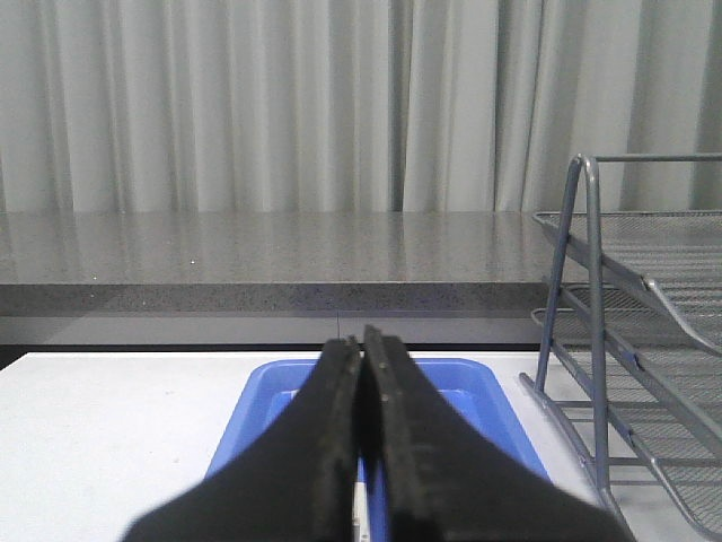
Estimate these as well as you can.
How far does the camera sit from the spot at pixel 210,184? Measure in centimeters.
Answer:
~134.0 cm
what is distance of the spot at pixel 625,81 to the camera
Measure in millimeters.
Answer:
~1222 mm
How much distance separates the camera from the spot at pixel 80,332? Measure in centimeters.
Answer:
~75.0 cm
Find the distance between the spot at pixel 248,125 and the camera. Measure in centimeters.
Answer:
~131.3 cm
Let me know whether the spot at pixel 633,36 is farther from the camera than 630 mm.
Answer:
yes
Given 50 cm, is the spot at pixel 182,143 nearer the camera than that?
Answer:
no
